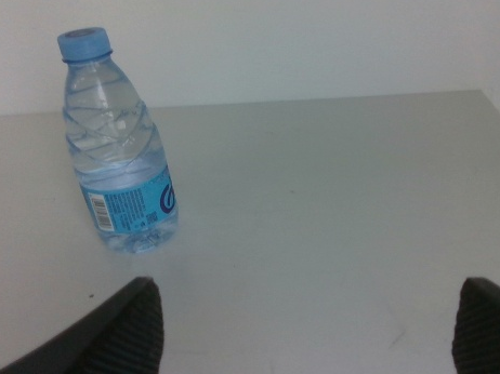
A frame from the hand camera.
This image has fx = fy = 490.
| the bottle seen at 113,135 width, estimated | 0.062m |
